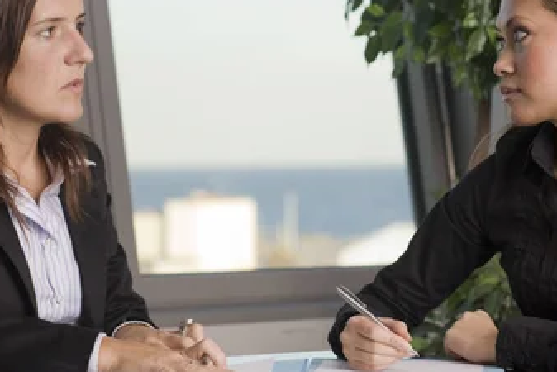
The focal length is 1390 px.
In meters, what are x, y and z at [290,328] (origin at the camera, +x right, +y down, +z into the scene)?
(0.04, 0.44, 4.30)

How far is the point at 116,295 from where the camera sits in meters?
2.57

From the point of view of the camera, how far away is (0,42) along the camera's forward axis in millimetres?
2461

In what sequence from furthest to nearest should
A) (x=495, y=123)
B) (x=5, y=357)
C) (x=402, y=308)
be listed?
(x=495, y=123) → (x=402, y=308) → (x=5, y=357)

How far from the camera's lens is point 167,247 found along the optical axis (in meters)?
4.38

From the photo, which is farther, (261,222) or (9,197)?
(261,222)

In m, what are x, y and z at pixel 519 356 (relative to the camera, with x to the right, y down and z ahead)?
(0.37, 0.26, 2.12)

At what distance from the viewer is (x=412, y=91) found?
4.82 meters

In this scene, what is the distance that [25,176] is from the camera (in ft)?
8.26

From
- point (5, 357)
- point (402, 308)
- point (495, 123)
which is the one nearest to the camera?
point (5, 357)

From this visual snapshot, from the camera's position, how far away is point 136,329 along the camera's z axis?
237 cm

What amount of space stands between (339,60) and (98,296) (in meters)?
2.37

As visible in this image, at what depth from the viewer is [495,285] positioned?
12.3 feet

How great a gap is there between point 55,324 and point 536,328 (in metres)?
0.73

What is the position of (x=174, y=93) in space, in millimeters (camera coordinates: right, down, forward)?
(-331, -294, 4415)

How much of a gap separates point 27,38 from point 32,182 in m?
0.26

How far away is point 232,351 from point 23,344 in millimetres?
2222

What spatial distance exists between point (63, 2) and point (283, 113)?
6.95ft

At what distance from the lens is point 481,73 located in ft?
12.8

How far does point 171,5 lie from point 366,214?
1.02 metres

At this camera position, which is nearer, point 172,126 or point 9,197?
point 9,197

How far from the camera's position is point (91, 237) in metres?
2.51
